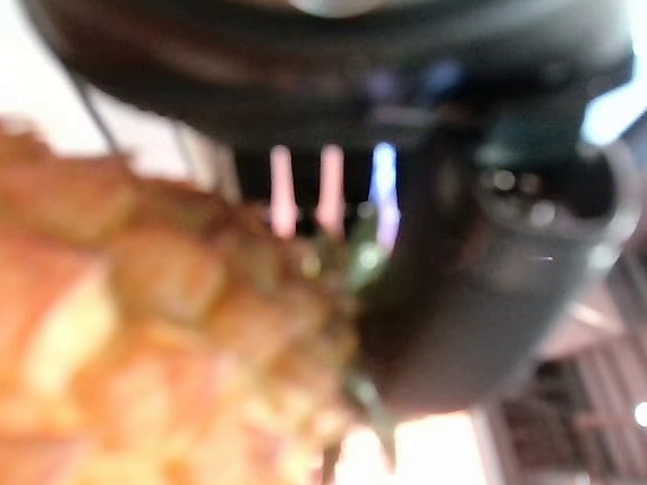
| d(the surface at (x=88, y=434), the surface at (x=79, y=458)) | 4 mm |
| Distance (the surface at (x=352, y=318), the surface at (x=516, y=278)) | 38 mm |
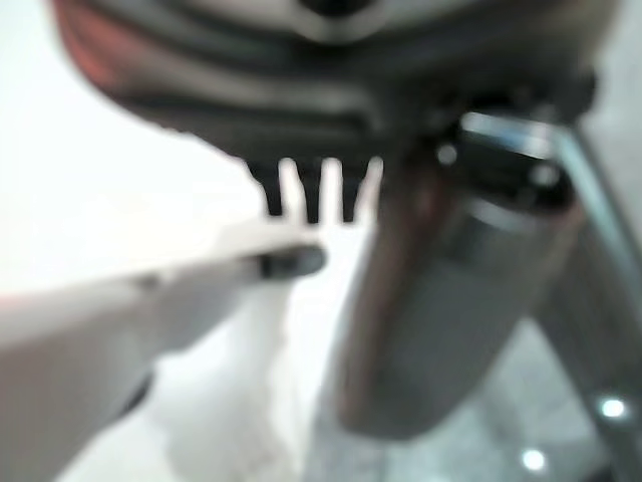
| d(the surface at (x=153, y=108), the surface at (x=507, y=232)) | 66 mm |
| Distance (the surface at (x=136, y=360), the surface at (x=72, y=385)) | 40 mm |
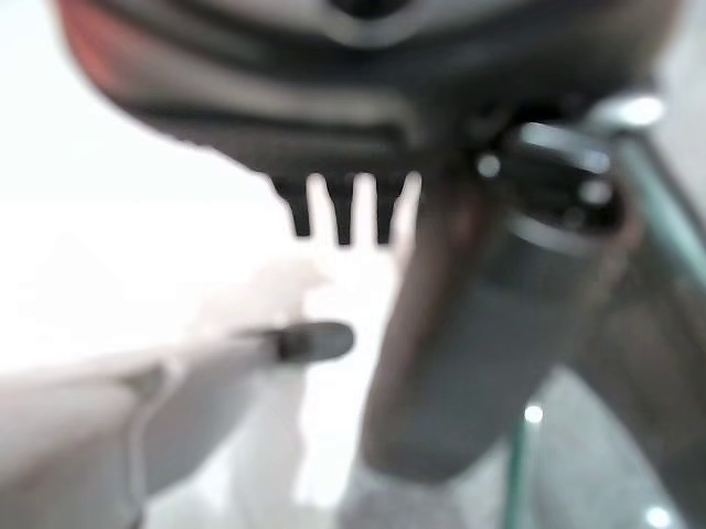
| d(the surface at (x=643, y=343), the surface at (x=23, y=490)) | 205 mm |
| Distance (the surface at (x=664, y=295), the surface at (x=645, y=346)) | 23 mm |
